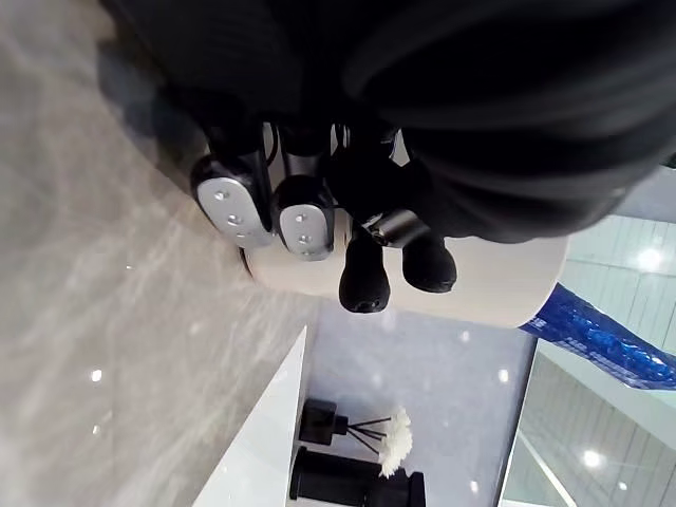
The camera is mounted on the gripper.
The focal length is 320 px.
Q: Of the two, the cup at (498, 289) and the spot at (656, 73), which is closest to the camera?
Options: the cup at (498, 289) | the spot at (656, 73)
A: the spot at (656, 73)
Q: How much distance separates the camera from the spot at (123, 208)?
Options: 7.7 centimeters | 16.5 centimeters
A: 7.7 centimeters
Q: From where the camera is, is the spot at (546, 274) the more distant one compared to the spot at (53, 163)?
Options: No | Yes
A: Yes
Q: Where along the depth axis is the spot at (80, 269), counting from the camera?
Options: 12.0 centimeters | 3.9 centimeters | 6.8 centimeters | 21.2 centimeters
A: 6.8 centimeters
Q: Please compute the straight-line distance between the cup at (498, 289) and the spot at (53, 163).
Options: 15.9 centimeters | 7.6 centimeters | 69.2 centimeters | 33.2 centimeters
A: 15.9 centimeters
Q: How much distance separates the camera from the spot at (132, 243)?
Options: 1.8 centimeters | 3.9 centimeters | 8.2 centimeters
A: 8.2 centimeters
